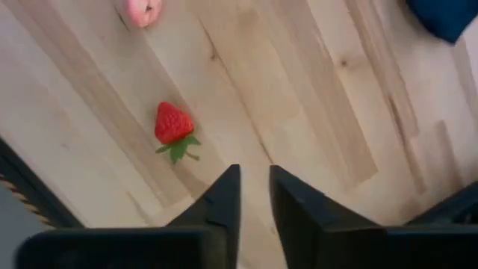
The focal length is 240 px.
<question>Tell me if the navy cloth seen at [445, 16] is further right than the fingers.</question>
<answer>Yes.</answer>
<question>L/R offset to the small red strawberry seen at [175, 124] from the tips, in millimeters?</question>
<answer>63 millimeters left.</answer>
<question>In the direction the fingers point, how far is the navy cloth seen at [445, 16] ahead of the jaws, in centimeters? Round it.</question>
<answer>15 centimeters.</answer>
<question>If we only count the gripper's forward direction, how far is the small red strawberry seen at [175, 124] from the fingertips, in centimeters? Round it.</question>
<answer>10 centimeters.</answer>
